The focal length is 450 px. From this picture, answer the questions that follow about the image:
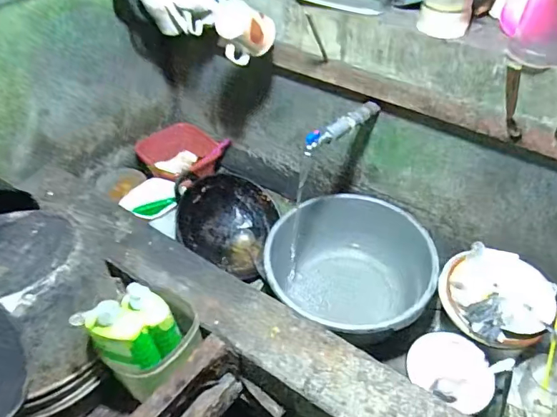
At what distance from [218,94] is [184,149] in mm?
225

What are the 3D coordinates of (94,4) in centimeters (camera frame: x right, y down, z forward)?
(-45.4, -50.4, 114.3)

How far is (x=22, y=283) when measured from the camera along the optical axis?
74.5 cm

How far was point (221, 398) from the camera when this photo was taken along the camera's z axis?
85.7cm

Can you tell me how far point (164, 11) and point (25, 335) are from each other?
72.4 centimetres

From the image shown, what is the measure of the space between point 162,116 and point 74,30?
38.8 cm

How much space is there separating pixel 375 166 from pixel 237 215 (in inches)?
16.59

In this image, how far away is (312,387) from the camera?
2.487ft

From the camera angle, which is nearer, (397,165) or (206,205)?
(397,165)

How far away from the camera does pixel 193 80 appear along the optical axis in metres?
1.369

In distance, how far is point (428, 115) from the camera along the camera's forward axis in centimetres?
90.4

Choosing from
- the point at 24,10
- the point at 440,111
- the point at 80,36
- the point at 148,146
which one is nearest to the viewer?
the point at 440,111

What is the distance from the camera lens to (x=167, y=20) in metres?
1.043

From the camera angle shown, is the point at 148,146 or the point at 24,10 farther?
the point at 148,146

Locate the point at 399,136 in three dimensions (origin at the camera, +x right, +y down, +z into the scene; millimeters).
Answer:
(272, -163, 999)

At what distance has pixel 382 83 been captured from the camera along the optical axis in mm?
939

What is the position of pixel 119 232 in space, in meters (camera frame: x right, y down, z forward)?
(-0.362, 0.055, 1.058)

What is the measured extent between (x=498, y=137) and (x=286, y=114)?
0.547 m

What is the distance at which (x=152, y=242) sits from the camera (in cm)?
99.9

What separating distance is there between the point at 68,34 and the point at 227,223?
606 mm

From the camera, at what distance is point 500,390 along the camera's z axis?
82.8 centimetres

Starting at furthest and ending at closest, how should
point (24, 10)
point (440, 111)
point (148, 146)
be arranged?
point (148, 146)
point (24, 10)
point (440, 111)

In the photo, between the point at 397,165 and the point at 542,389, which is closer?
the point at 542,389
